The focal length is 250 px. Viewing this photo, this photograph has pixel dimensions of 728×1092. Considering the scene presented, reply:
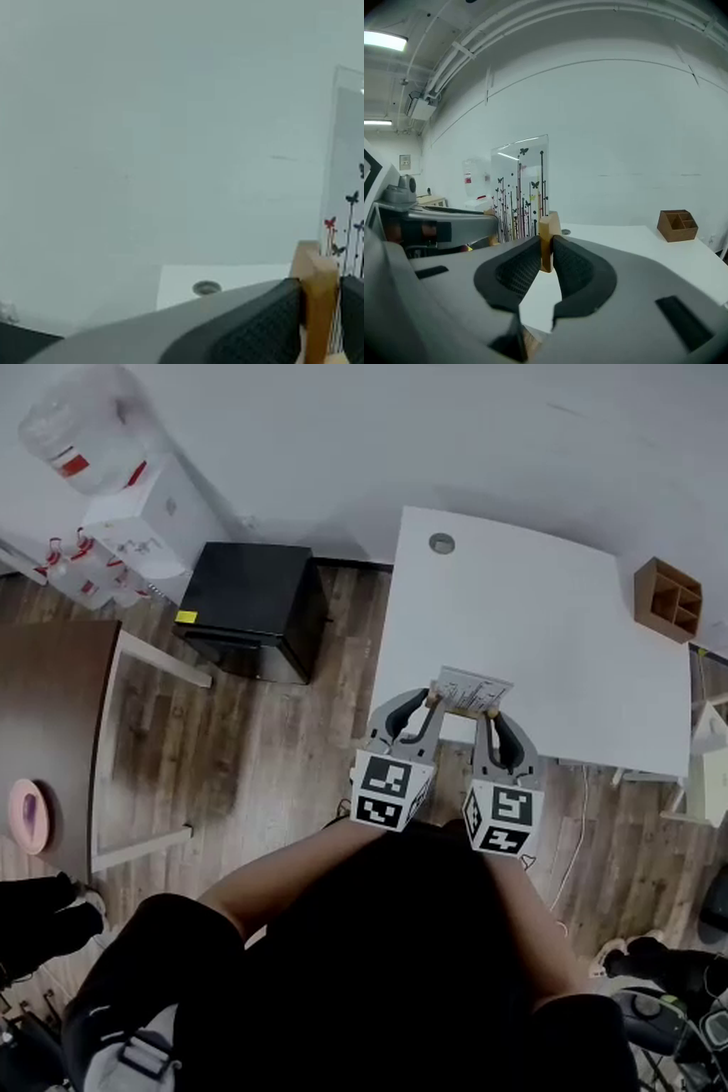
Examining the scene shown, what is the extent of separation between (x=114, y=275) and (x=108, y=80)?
0.63 m

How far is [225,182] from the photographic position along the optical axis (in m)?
0.86

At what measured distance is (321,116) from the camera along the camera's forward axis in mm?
792

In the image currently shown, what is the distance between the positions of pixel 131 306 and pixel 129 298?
0.04 meters

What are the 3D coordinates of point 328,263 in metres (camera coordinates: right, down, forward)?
(0.057, 0.037, 0.091)

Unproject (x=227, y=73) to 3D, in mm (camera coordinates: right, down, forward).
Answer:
(125, -352, 787)

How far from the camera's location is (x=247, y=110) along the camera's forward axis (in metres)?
0.81

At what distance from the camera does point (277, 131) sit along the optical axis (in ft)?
2.67

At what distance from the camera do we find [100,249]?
0.92 meters

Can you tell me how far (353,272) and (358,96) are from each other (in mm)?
82

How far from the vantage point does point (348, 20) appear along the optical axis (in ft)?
2.30

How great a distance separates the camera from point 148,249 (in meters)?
0.91

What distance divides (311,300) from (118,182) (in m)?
0.82

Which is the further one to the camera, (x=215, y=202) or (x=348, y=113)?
(x=215, y=202)

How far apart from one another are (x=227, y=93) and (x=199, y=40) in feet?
0.64

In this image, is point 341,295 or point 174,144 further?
point 174,144

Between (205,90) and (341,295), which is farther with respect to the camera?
(205,90)

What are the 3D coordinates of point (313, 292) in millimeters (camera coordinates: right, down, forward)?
(50, 48, 92)

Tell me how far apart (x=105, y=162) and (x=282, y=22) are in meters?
0.75

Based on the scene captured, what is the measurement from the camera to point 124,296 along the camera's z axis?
954 millimetres

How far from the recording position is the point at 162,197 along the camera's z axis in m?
0.88
